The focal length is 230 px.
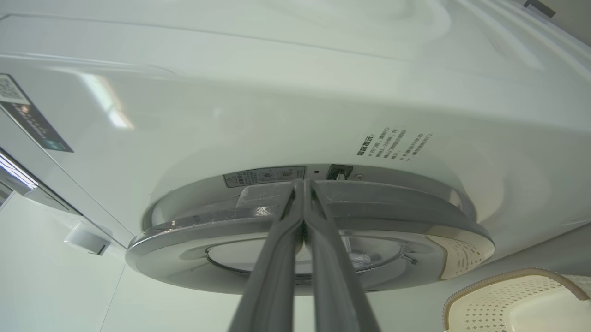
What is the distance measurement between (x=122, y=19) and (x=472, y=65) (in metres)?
0.225

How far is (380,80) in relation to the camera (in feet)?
0.433

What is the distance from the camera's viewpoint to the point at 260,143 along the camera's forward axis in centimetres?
14.6

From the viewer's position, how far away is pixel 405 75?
13.7 cm

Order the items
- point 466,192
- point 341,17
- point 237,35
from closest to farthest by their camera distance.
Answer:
point 237,35 → point 341,17 → point 466,192

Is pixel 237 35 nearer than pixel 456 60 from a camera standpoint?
Yes

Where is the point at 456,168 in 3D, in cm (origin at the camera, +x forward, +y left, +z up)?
(16.9, -12.1, -0.4)

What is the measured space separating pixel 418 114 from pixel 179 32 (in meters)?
0.145

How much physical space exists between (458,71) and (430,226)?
104mm

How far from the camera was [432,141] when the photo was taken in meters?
0.150

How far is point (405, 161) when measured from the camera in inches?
6.33

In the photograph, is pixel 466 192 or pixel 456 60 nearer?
pixel 456 60

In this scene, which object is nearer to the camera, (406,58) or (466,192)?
(406,58)

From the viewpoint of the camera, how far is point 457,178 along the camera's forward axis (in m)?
0.176

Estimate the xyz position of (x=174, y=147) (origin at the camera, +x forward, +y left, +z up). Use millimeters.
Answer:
(153, 81, 11)

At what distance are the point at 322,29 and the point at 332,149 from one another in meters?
0.077

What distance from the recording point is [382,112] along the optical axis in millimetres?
133

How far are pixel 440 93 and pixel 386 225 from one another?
0.085 m

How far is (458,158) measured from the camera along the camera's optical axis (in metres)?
0.162

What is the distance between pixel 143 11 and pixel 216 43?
0.168ft

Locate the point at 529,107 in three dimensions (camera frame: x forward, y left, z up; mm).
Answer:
(145, -157, 38)

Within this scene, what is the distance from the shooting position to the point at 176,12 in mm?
133

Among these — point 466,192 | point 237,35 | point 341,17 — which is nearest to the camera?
point 237,35
